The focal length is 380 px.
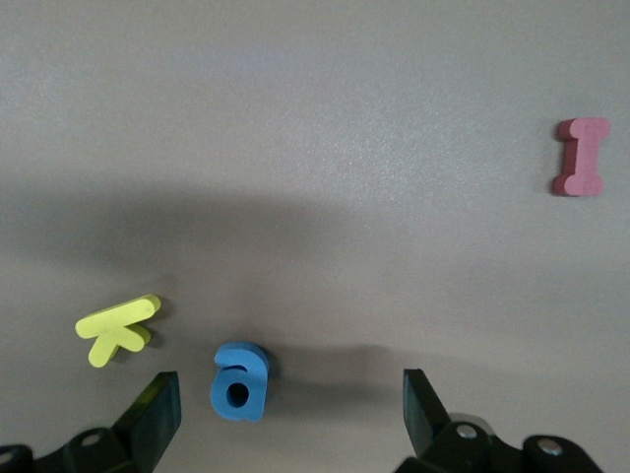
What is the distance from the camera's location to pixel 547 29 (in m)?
0.16

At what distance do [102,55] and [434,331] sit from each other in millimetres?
180

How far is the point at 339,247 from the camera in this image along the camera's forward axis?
16.4cm

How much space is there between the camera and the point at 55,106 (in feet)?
0.49

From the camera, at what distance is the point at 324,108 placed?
156mm

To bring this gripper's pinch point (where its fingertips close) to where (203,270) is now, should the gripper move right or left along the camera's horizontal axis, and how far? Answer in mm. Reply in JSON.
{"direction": "left", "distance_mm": 38}

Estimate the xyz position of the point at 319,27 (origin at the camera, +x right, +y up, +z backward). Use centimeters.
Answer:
(0.1, 8.5, -15.2)

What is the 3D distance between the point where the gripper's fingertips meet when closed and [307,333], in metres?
0.02

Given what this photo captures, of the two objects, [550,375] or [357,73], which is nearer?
[357,73]

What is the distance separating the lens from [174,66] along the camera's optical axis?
0.496 feet

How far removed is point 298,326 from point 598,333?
0.456 feet

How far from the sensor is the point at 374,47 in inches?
6.07

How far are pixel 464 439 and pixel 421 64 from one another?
13.7cm

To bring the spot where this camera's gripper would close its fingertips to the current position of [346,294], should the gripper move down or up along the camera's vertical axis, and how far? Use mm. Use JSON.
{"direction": "up", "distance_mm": 35}

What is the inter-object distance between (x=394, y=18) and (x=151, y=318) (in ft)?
0.53

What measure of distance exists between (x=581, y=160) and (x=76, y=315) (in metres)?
0.22

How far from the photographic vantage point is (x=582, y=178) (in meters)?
0.16

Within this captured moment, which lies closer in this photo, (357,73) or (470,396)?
(357,73)

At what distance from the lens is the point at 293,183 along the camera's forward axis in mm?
160

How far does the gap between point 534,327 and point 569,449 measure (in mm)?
89

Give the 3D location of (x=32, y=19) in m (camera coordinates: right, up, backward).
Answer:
(-0.110, 0.085, -0.146)

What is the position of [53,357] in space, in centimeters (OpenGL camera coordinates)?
(-11.4, -5.2, -16.3)

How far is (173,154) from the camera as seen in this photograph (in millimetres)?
156

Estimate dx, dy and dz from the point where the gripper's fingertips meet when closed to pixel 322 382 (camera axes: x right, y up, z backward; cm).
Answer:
(1.3, -0.5, -0.7)
